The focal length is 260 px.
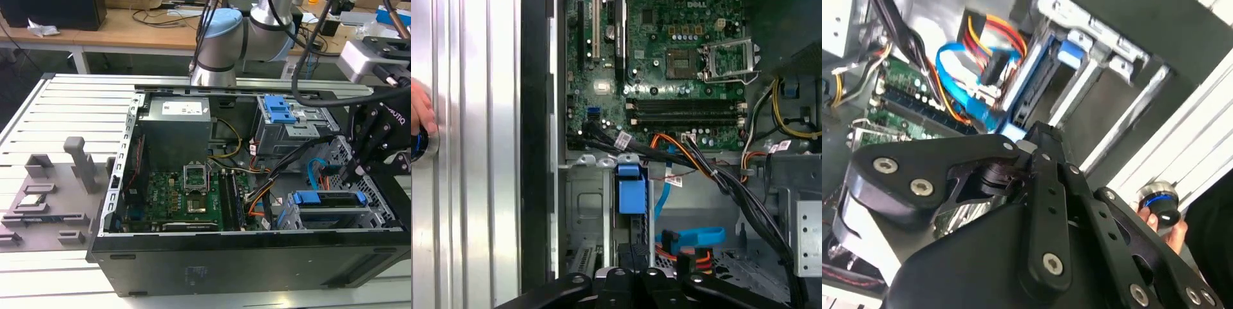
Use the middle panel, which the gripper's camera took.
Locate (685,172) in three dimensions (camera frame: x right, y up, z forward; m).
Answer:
(0.088, -0.019, 0.316)

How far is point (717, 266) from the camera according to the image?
1.073 feet

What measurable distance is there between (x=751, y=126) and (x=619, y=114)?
180 mm

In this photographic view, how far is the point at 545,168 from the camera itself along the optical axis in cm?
19.3

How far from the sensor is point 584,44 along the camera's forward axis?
348mm

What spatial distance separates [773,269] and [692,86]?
0.248 metres

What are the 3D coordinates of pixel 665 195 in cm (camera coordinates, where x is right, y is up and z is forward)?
(5.9, -4.5, 29.5)

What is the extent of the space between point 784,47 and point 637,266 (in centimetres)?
28.7

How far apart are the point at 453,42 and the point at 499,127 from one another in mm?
144

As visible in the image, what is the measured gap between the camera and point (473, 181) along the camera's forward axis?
368 millimetres

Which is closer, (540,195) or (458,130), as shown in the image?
(540,195)

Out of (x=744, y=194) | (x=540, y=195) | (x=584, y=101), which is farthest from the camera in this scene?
(x=584, y=101)

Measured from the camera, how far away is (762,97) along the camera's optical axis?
342 mm

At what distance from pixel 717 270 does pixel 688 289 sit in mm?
243

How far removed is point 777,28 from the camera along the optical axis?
0.288m

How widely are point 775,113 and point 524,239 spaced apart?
32.9cm

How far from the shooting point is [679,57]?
35.0 cm

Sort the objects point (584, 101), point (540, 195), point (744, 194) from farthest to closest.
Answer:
point (584, 101) > point (744, 194) > point (540, 195)

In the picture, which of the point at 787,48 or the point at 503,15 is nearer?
the point at 787,48

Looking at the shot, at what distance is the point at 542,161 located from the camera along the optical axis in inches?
7.54

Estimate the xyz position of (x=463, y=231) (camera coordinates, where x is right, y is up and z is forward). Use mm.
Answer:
(-221, -108, 367)

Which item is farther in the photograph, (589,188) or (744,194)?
(589,188)

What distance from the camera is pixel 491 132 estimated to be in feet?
1.211
